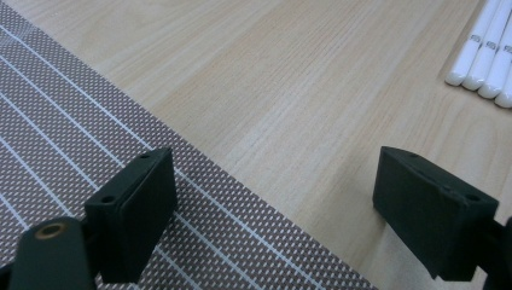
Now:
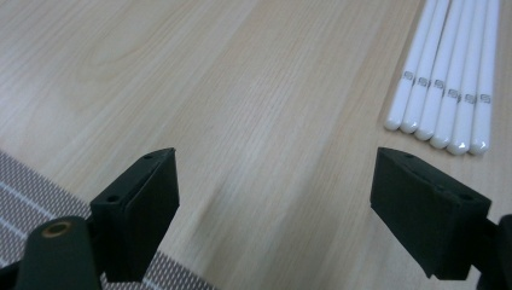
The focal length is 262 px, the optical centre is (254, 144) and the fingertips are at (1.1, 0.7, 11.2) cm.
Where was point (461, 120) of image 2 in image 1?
out of view
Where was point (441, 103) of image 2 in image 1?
[510, 66]
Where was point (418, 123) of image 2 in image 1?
[484, 80]
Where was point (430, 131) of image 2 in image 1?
[498, 87]
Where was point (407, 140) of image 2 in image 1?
[469, 97]
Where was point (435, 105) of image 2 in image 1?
[504, 66]
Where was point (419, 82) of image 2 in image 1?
[487, 45]
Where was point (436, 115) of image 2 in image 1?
[505, 74]
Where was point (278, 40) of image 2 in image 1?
out of view
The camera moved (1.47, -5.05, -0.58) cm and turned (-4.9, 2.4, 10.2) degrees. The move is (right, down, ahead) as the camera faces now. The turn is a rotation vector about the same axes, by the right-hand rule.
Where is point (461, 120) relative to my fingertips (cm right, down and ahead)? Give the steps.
In image 1: out of view, so can't triangulate
Depth by eye: about 13.3 cm
Right of the camera = (x - centre x) * depth / focal length = (461 - 254) * 13.3 / 262 = 10.5 cm
Down from the camera = (y - centre y) * depth / focal length = (120 - 144) * 13.3 / 262 = -1.2 cm
Offset = (right, down, depth) - fingertips = (10.5, -1.2, 13.3) - (1.1, 0.7, 11.2) = (9.4, -1.9, 2.1) cm
Between the fingers? no
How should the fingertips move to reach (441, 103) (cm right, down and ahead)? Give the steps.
In image 1: (510, 66)
Lens distortion: small
With the camera's turn undone = (510, 66) rotated by (4.9, -2.4, -10.2) degrees = (479, 1)
Parallax in y = 1 - 103 = -102 px
Pixels from centre = 1 - 144 = -143 px
Depth = (focal length * move down - pixels from centre * move ahead) / parallax = (262 * (-5.05) - (-143) * (-0.58)) / (-102) = (-1323.1 - 82.94) / (-102) = -1406.04 / (-102) = 13.8 cm
Right of the camera = (x - centre x) * depth / focal length = (441 - 254) * 13.8 / 262 = 9.8 cm
Down from the camera = (y - centre y) * depth / focal length = (103 - 144) * 13.8 / 262 = -2.2 cm
Offset = (right, down, depth) - fingertips = (9.8, -2.2, 13.8) - (1.1, 0.7, 11.2) = (8.7, -2.9, 2.6) cm
Between the fingers? no
